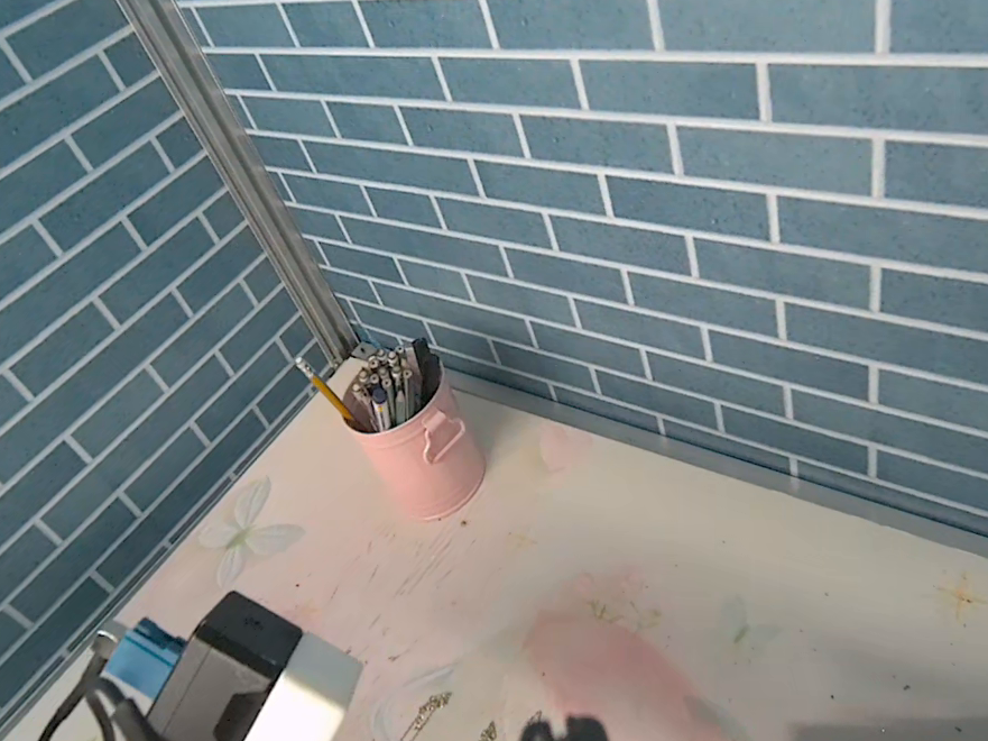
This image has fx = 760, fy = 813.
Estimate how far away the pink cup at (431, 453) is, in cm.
64.4
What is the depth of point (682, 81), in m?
0.455
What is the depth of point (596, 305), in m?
0.640
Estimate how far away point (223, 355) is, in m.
0.827
